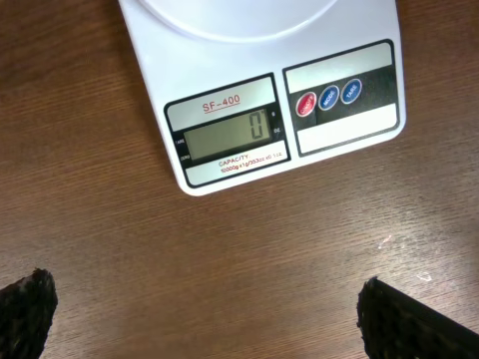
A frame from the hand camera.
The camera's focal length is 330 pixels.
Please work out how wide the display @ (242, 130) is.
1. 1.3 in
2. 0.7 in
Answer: 2.
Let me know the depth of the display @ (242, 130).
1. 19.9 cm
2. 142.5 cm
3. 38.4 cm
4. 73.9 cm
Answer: 1.
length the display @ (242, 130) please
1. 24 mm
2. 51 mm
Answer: 2.
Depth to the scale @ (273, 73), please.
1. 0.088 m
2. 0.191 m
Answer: 2.
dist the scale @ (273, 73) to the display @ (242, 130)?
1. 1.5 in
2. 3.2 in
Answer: 1.
